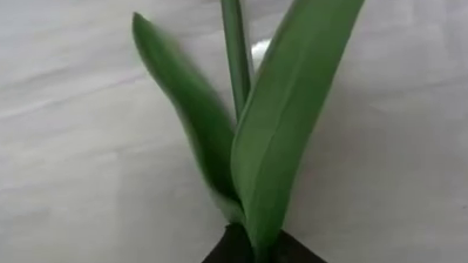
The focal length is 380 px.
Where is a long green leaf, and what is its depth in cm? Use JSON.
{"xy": [184, 83], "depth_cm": 10.7}
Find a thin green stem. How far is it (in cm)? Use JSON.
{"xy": [234, 22], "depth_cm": 10.3}
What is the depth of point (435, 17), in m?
0.097
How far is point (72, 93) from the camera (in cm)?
11.3
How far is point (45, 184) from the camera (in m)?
0.118
